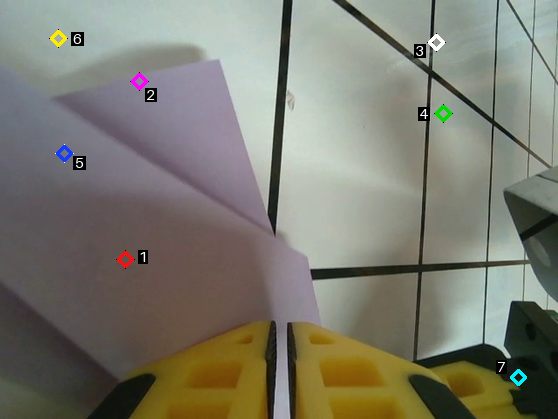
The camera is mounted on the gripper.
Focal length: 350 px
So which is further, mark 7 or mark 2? mark 7
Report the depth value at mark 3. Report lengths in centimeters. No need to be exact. 18
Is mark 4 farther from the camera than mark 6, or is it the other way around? mark 4
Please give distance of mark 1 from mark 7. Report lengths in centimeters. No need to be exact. 13
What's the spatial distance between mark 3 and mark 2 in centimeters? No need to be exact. 17
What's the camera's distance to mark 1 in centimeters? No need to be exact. 7
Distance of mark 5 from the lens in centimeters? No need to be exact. 6
